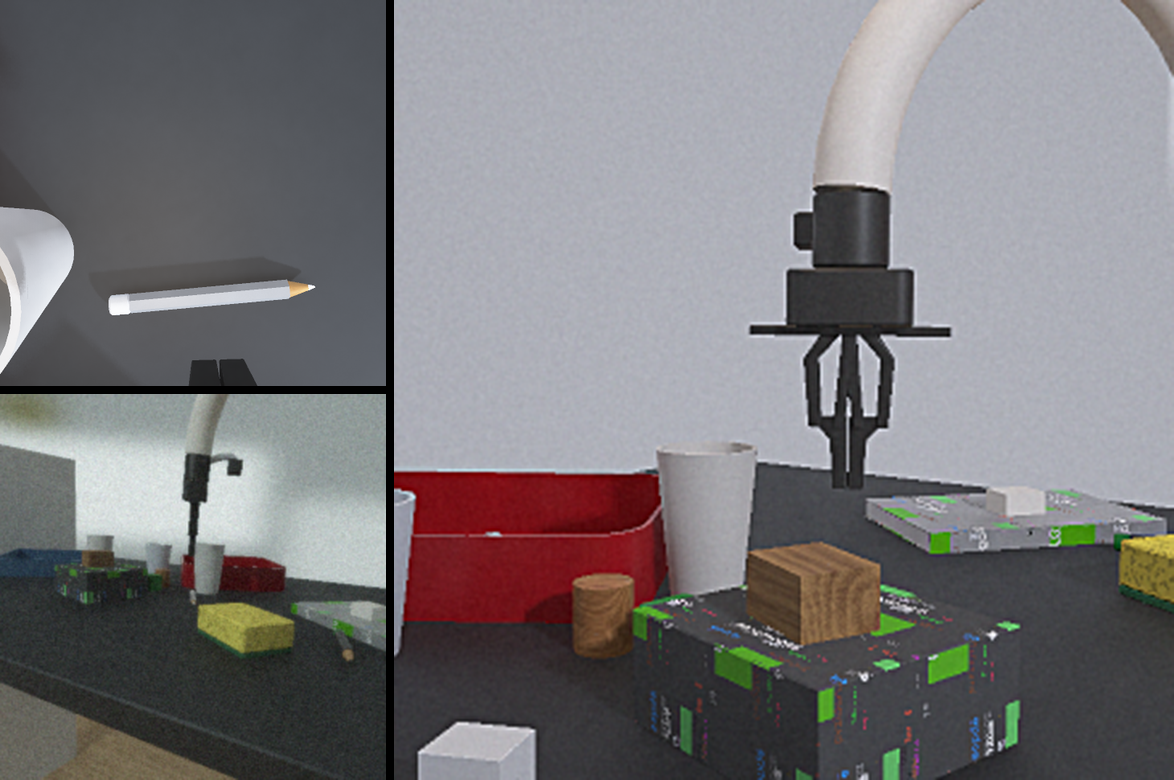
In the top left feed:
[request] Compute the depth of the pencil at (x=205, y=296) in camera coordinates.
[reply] 22.5 centimetres
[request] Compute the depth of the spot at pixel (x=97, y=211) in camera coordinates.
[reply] 23.2 centimetres
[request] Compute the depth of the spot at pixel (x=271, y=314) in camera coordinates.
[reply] 23.6 centimetres
